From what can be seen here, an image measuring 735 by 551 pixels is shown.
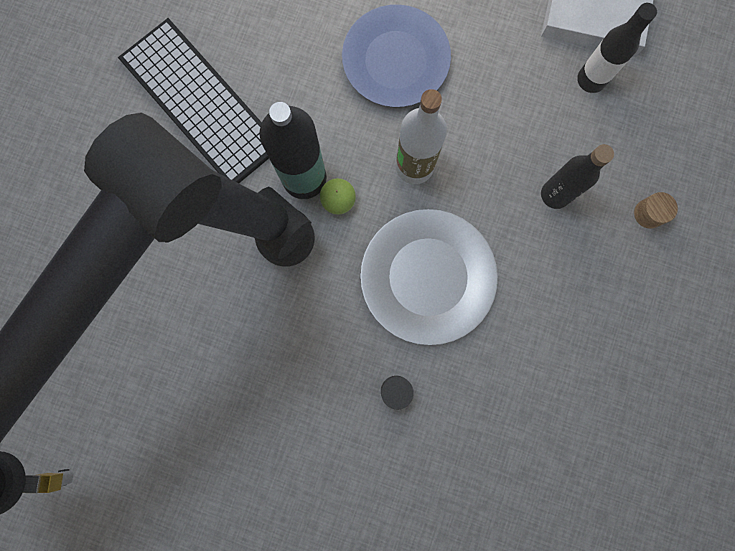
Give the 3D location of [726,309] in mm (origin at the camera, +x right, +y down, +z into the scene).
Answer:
(683, 65, 1088)

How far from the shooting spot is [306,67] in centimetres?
115.4

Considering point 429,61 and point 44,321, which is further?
point 429,61

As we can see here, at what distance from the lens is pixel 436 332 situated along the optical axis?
107.1 centimetres

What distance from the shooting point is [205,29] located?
1.165 meters

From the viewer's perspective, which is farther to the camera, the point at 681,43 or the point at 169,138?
the point at 681,43

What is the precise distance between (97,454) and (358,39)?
37.09 inches

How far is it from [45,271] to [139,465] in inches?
24.54

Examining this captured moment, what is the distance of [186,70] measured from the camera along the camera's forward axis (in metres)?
1.136

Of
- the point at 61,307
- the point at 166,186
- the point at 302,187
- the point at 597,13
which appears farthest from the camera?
the point at 597,13

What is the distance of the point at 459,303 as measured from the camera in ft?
3.561

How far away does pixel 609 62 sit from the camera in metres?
1.031

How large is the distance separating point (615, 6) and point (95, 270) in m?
1.085

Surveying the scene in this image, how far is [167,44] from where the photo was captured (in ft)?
3.750

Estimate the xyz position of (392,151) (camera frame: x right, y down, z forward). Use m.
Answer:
(0.050, -0.245, 1.131)

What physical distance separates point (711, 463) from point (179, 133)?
1.191m

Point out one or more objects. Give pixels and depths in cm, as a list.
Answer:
- bottle (293,150): 87.5 cm
- cylinder (655,210): 106.3 cm

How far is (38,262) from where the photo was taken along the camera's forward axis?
110.2 centimetres
